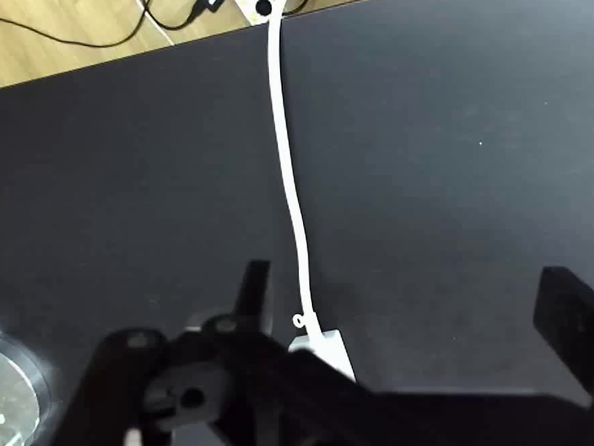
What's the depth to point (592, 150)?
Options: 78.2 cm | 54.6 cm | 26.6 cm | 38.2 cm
38.2 cm

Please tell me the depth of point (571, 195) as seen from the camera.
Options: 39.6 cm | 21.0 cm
39.6 cm

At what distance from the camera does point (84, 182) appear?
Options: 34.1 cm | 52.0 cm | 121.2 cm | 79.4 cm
52.0 cm

